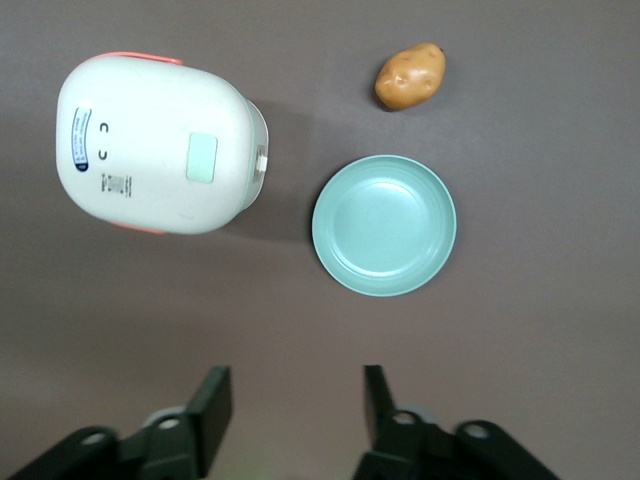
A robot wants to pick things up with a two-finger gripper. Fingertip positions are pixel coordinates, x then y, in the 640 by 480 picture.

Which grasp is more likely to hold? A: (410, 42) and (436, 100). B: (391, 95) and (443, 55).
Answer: A

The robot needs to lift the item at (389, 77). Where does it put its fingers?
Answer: [[397, 45], [421, 111]]

